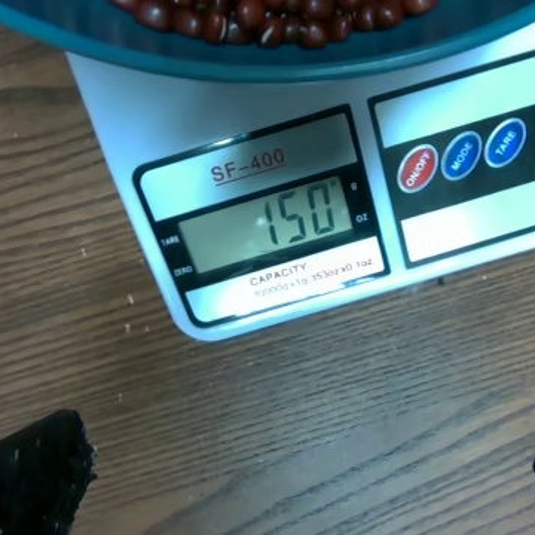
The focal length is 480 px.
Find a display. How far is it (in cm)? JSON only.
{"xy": [296, 216], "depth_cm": 15.3}
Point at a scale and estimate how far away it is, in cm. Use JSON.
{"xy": [318, 192], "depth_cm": 15.1}
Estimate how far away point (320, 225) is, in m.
0.15
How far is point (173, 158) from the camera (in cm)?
14.4
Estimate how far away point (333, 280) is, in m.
0.16
